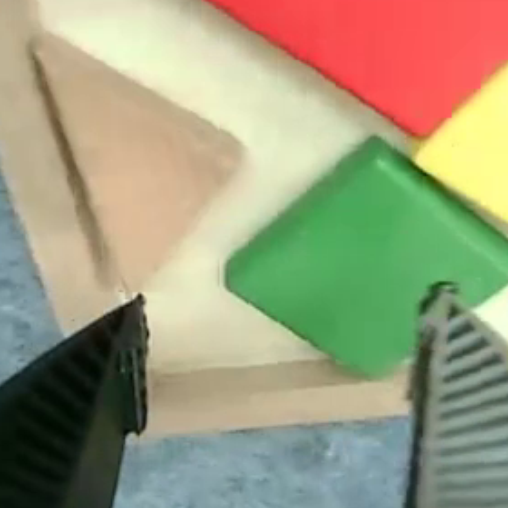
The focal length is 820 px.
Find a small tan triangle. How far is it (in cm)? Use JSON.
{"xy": [151, 160], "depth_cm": 13.1}
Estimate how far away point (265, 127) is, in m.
0.132
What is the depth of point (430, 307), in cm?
11.7
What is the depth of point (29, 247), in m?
0.153
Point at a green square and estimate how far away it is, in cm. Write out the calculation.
Position in the image: (345, 263)
Endpoints: (298, 334), (454, 196)
Size in pixels = √((454 − 298)² + (334 − 196)²) = 208 px
Real size ≈ 3.6 cm
Distance = focal length × real size / size in pixels = 820 × 3.6 / 208 = 14.2 cm
